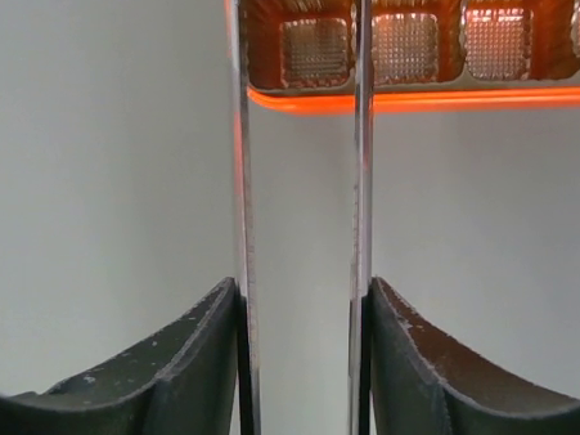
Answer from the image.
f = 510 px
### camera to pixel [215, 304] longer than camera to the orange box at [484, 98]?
nope

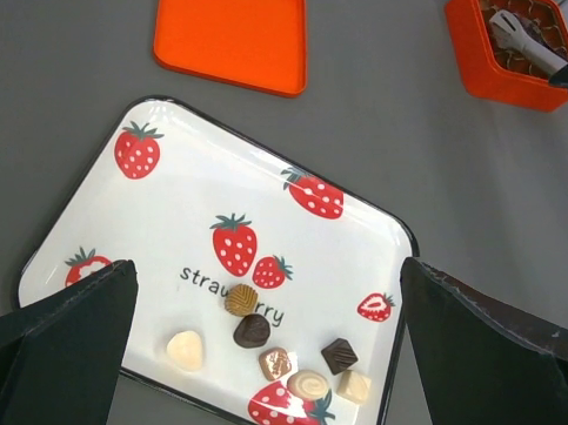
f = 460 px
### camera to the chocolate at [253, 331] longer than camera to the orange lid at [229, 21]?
nope

